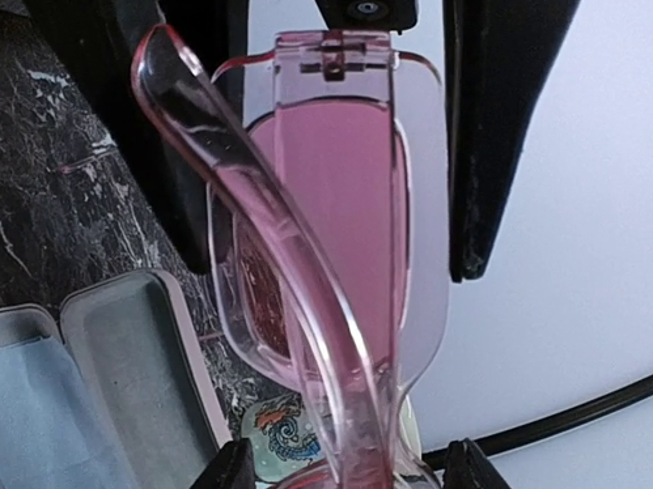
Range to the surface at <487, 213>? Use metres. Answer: 0.066 metres
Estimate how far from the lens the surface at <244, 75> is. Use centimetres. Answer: 7.8 centimetres
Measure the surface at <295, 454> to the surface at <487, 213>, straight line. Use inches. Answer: 12.8 inches
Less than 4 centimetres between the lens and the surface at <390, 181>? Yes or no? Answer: no
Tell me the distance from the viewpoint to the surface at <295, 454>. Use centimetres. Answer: 33.6 centimetres
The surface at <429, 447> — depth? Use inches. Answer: 31.4 inches
